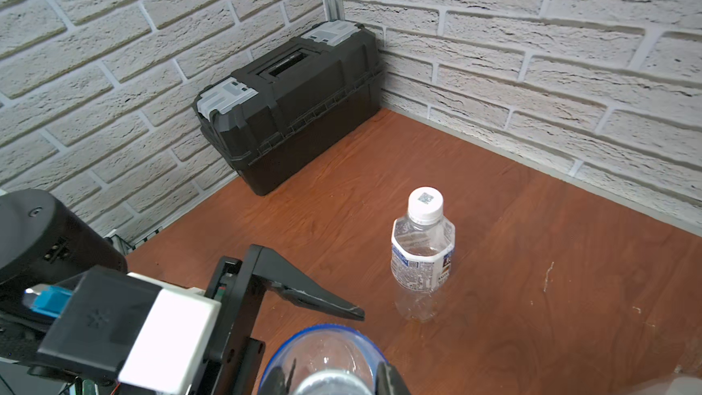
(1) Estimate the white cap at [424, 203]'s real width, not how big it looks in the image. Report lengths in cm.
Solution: 3.0 centimeters
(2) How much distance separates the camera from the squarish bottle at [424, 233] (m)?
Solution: 0.258 meters
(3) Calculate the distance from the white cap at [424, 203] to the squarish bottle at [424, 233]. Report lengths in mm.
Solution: 31 millimeters
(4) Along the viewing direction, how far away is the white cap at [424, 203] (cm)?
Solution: 24.2 centimeters
